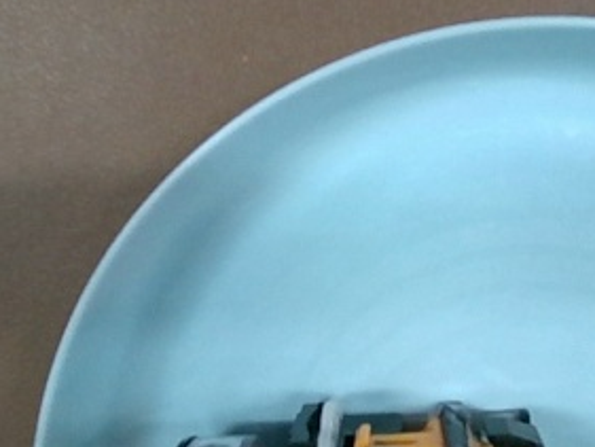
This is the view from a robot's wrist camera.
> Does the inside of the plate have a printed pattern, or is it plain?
The inside of the plate is plain, with no printed pattern.
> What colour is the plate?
Light blue
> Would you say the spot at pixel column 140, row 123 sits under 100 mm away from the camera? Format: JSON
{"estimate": false}
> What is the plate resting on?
The plate is resting on a brown surface.
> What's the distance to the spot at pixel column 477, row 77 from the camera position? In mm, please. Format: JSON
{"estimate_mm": 145}
